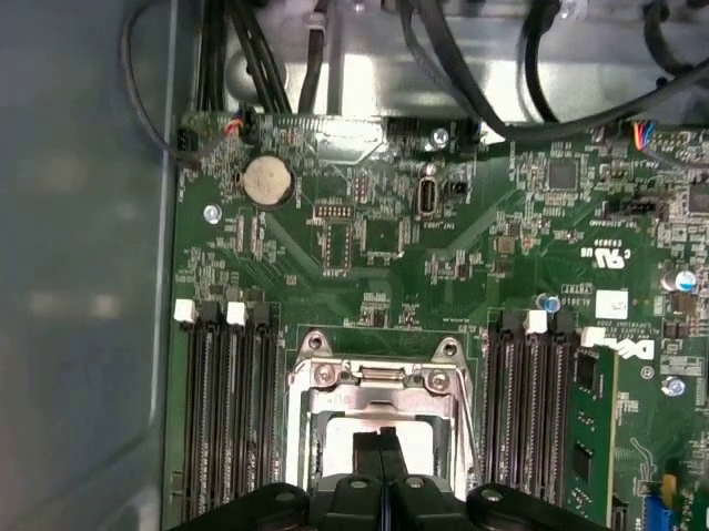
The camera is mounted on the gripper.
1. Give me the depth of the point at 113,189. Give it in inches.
5.8
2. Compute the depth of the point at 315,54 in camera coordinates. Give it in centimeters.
20.2
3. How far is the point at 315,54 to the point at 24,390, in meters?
0.172
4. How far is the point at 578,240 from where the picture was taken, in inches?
7.2
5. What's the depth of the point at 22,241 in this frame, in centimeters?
10.8
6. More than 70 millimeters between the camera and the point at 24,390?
yes
